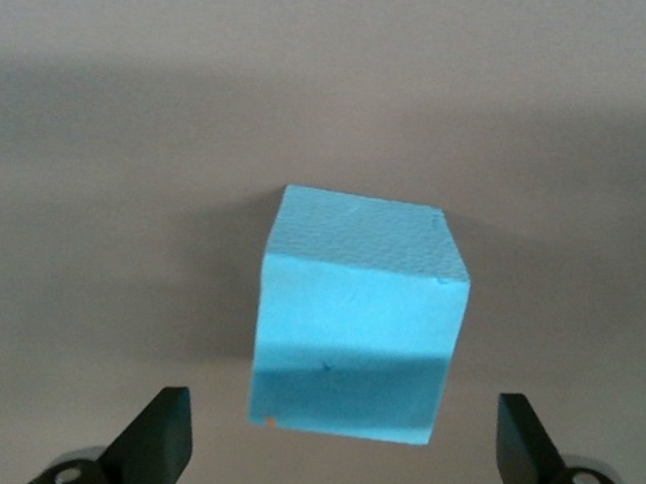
With depth held fixed, what translation aligns the gripper with the light blue block located at column 359, row 317? A rough figure will do. Tell me briefly.
Just 1cm right and 4cm up.
